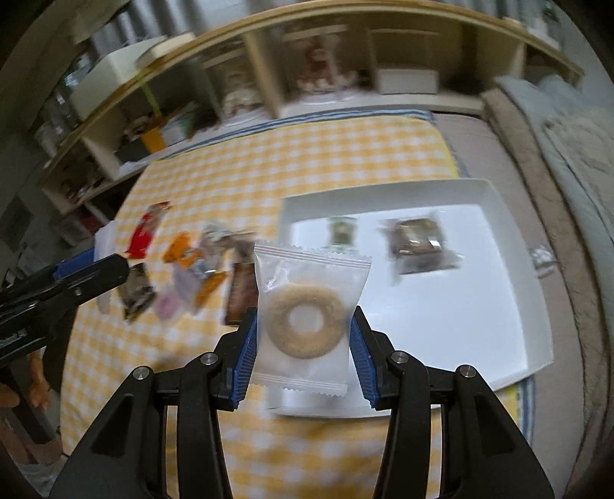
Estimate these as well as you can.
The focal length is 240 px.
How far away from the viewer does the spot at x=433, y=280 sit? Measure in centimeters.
24.5 cm
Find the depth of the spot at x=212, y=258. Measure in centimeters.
32.3 cm
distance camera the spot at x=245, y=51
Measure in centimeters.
40.8 cm
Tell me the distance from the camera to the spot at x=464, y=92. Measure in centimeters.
44.6 cm
